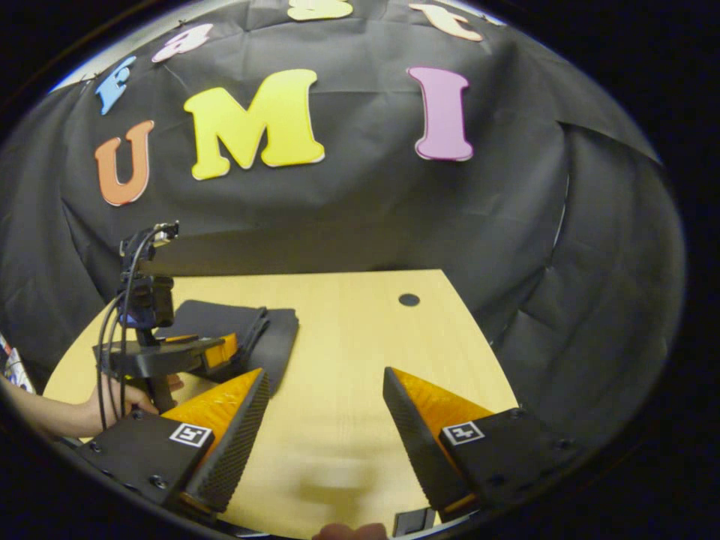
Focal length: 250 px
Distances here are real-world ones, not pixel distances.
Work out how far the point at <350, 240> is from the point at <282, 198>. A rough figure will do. 23 cm
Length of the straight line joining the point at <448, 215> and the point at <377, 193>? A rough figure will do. 21 cm
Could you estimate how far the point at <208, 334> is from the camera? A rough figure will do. 40 cm
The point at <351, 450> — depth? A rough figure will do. 25 cm
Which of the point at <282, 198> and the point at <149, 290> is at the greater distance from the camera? The point at <282, 198>
